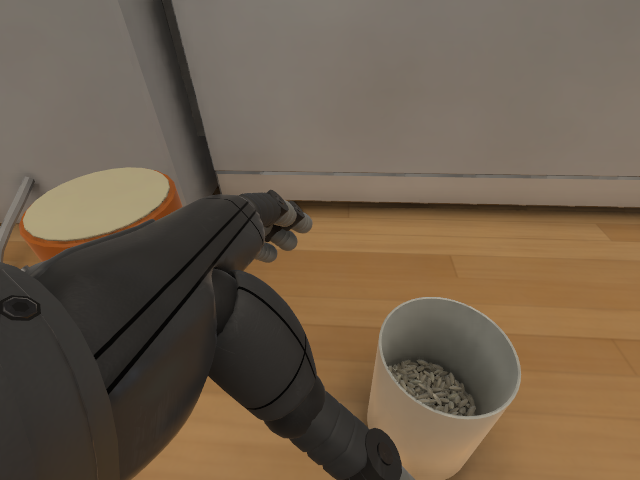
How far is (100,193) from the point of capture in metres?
0.264

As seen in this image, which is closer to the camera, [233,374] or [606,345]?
[233,374]

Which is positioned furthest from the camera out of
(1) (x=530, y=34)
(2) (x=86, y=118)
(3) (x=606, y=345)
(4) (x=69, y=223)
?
(2) (x=86, y=118)

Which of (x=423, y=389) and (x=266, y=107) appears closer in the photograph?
(x=423, y=389)

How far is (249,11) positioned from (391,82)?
17.2 centimetres

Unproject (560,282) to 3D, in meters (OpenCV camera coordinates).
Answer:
(0.276, 0.049, 0.381)

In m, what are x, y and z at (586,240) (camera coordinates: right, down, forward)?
(0.350, 0.001, 0.436)

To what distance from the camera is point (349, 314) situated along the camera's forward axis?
35.4 cm

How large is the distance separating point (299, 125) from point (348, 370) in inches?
11.71

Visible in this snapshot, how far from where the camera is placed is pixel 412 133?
42.1cm

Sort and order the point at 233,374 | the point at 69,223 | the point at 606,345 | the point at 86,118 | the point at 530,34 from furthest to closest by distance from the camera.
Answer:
the point at 86,118 → the point at 530,34 → the point at 606,345 → the point at 69,223 → the point at 233,374

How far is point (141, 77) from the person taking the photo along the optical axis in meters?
0.348

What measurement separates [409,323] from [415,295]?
0.135 m

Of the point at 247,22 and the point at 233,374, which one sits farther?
the point at 247,22

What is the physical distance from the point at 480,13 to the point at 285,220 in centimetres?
33.3

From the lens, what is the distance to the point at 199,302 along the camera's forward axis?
0.215ft

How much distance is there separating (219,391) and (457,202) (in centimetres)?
39.2

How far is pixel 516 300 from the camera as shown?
1.190 feet

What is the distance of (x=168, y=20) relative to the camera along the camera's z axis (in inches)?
15.26

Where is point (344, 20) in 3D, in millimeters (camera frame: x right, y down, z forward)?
(26, -231, 350)

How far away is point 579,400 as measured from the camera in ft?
0.918

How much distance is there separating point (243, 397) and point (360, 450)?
0.120ft

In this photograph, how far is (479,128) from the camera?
1.348 feet
